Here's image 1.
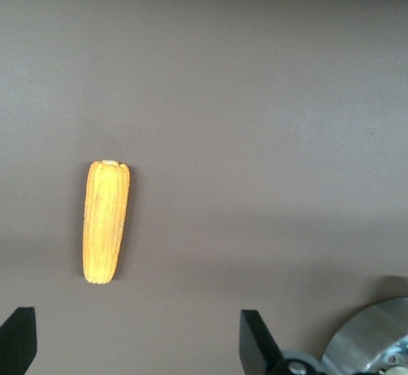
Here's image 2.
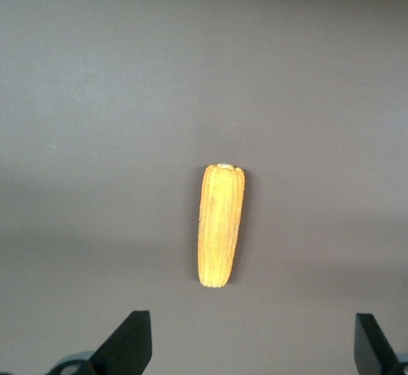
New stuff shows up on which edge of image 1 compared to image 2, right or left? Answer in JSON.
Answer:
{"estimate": "right"}
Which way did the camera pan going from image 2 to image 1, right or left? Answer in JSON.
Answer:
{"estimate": "right"}
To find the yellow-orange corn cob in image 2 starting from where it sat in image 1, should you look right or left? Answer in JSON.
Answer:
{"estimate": "right"}
